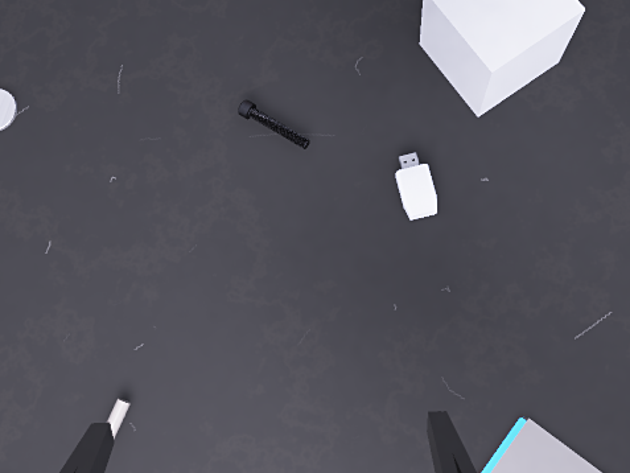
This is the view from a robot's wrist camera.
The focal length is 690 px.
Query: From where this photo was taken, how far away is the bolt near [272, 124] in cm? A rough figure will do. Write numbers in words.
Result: Thirty-one centimetres.
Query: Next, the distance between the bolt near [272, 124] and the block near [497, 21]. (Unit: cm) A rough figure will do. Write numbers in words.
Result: Ten centimetres.
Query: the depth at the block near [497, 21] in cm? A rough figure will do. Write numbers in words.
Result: Twenty-seven centimetres.
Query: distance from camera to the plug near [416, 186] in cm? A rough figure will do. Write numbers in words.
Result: Twenty-nine centimetres.
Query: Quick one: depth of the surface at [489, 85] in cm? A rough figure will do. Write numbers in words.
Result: Twenty-seven centimetres.
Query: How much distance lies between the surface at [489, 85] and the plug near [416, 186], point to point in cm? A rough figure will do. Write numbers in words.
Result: Five centimetres.
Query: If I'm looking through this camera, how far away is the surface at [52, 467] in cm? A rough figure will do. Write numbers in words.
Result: Twenty-nine centimetres.
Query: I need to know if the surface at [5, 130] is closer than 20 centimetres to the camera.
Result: No.
